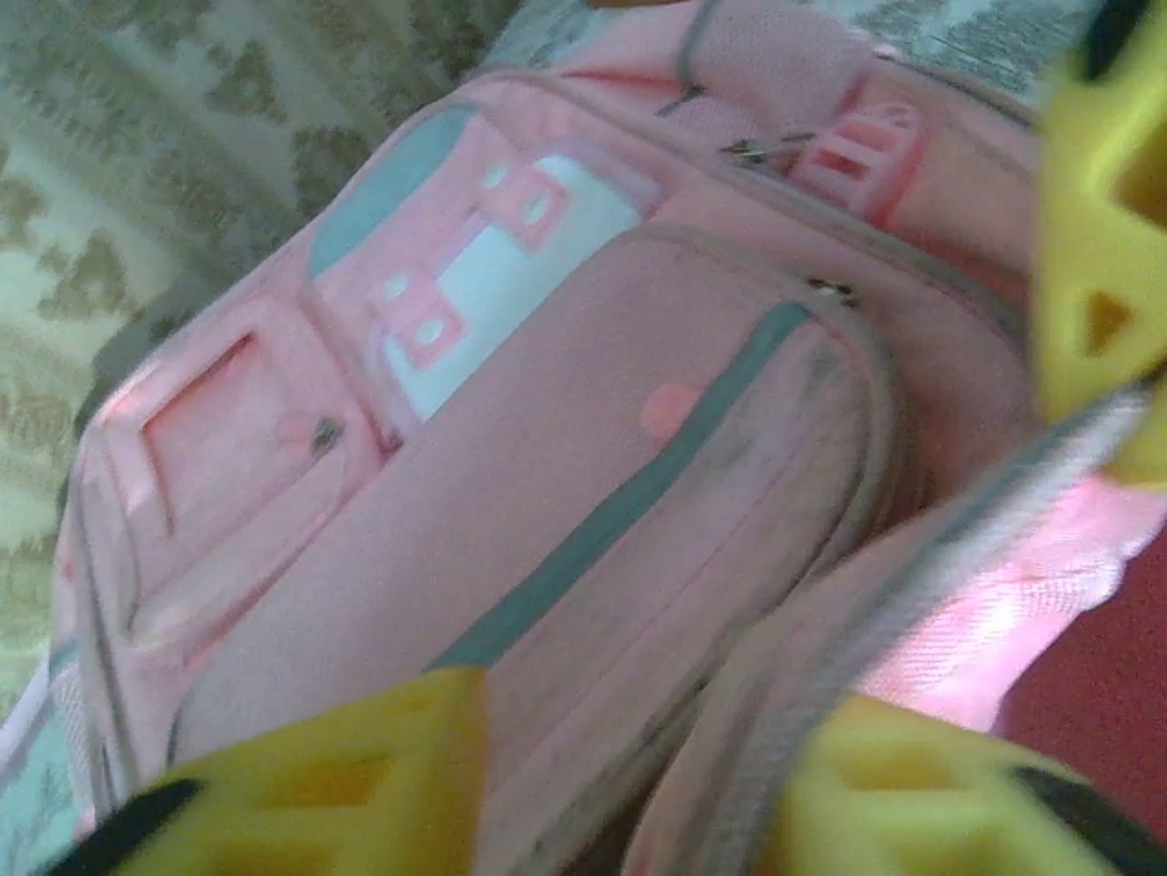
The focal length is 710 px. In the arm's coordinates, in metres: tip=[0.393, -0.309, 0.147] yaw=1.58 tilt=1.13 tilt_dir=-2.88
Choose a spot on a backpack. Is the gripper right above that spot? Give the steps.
Backpack: pixel (653, 323)
Where the gripper would land: (722, 759)
Gap right in the picture ~ -0.005 m
Gap up in the picture ~ 0.107 m
Picture right, in the arm's axes = (cos(yaw), sin(yaw)) = (cos(1.58), sin(1.58)) = (-0.009, 1.000)
Picture up, in the arm's axes = (-sin(yaw), cos(yaw)) = (-1.000, -0.009)
Move = gap right * picture right + gap up * picture up = -0.005 * (-0.009, 1.000) + 0.107 * (-1.000, -0.009) = (-0.107, -0.006) m
New position = tip + move = (0.393, -0.309) + (-0.107, -0.006) = (0.286, -0.315) m
Length of the move = sqrt((-0.107)**2 + (-0.006)**2) = 0.107 m
Lined up (within 0.02 m)? 0.107 >= 0.02, so no
